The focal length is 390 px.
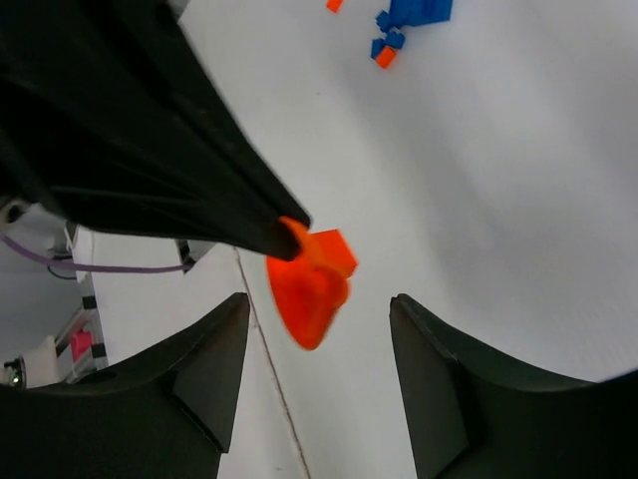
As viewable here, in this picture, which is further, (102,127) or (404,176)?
(404,176)

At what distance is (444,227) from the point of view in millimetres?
314

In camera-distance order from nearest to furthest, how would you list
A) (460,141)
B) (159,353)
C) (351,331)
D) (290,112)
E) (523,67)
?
(159,353)
(523,67)
(460,141)
(351,331)
(290,112)

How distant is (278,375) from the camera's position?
0.452 meters

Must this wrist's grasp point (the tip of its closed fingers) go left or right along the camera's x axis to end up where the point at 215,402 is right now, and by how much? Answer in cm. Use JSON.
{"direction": "left", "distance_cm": 2.6}

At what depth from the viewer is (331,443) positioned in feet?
1.308

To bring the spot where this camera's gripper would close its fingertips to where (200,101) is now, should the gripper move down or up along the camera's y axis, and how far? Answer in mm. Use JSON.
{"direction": "up", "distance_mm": 61}

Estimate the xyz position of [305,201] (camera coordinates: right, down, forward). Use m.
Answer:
(-0.022, -0.046, 0.419)

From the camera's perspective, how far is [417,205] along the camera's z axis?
1.084 ft

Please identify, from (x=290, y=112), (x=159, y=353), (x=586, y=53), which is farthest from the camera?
(x=290, y=112)

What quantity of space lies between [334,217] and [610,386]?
35.6 cm

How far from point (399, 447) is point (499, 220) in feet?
0.707

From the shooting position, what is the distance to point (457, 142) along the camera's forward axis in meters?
0.306

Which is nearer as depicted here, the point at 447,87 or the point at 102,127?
the point at 102,127

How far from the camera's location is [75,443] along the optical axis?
0.164ft

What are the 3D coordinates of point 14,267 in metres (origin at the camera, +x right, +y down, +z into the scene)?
(-1.013, 0.076, 1.260)

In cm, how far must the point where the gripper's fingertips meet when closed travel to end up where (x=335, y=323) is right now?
25.2

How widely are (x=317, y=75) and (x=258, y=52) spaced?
111mm

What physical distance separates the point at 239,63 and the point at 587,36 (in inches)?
15.09

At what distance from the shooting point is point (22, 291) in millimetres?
1377

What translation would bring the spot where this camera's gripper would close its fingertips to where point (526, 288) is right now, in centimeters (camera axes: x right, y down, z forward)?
(14.4, 1.0, 12.5)

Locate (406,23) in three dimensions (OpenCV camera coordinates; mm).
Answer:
(67, -186, 327)

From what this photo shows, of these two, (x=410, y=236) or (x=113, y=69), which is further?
(x=410, y=236)

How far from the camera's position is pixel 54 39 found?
7.8 centimetres

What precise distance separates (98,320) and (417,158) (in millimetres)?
794

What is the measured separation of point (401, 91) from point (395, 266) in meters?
0.153

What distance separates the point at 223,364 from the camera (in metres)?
0.109
